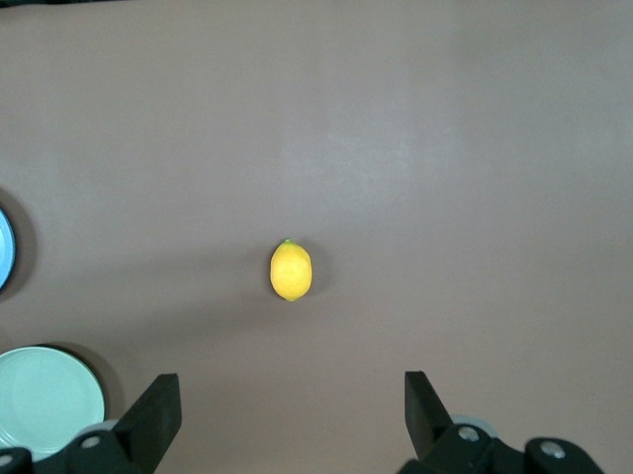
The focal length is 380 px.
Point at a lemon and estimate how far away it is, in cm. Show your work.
Position in the image: (291, 266)
Opposite edges: (291, 240), (291, 300)
Apparent size = 300 − 240 = 60 px
Real size ≈ 8.9 cm
Distance = focal length × real size / apparent size = 380 × 8.9 / 60 = 56.4 cm
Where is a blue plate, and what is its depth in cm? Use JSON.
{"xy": [7, 241], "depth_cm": 56.5}
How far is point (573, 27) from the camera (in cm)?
57.7
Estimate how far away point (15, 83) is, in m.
0.556
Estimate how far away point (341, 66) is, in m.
0.571
